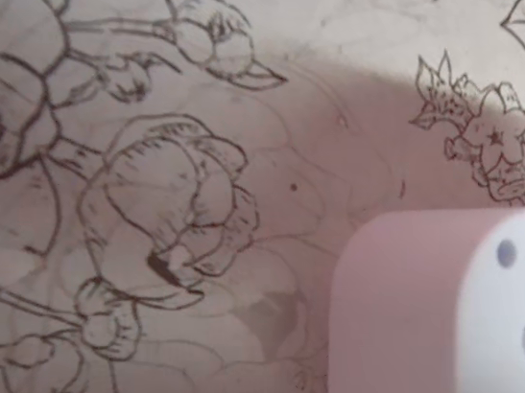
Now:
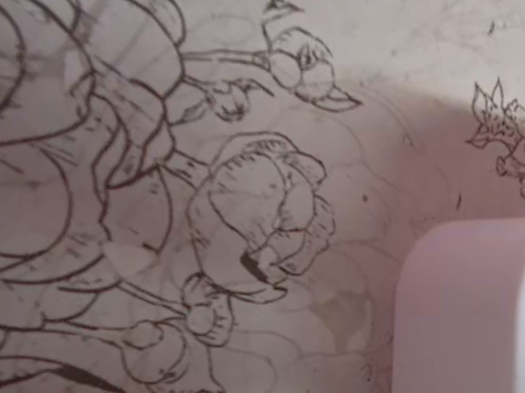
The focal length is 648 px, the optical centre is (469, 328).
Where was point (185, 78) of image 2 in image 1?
[70, 52]
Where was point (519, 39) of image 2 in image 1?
[468, 7]
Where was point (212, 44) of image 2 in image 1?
[103, 12]
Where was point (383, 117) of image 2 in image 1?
[312, 95]
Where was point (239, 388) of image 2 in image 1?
out of view
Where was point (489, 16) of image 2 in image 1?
out of view
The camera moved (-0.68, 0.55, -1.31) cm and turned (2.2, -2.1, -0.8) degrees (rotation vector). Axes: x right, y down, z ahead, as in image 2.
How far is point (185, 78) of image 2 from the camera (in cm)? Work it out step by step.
Match in image 1: (70, 52)
Lens distortion: small, but non-square pixels can throw off triangulation
Estimated depth ≈ 12.1 cm
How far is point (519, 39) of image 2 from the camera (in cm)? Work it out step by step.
Match in image 1: (468, 7)
Lens distortion: small, but non-square pixels can throw off triangulation
Estimated depth ≈ 17.0 cm
